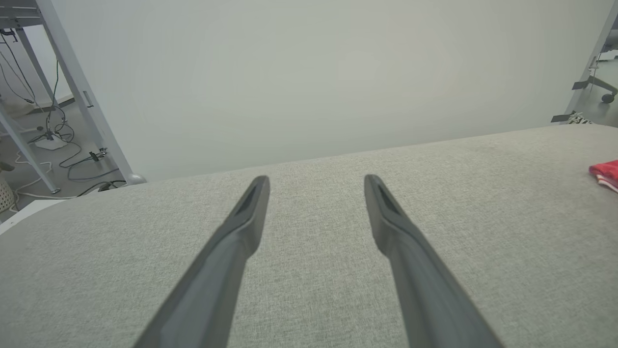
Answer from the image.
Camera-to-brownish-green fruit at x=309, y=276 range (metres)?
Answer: I don't see the brownish-green fruit anywhere in the frame.
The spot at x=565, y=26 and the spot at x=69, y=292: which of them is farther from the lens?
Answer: the spot at x=565, y=26
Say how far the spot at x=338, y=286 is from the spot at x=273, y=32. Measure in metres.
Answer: 0.462 m
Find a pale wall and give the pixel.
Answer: x=312, y=72
